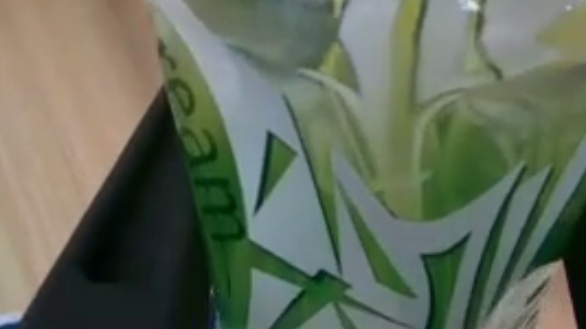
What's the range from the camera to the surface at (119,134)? around 37.7 centimeters
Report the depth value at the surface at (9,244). around 27.7 centimeters
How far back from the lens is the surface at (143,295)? around 8.1 centimeters
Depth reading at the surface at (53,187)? around 31.5 centimeters
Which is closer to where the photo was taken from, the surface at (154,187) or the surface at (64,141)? the surface at (154,187)
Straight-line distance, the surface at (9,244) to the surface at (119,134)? around 11.0 centimeters
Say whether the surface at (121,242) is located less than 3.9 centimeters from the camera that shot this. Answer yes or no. no
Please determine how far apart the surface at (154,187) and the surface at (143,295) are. around 1.8 centimeters
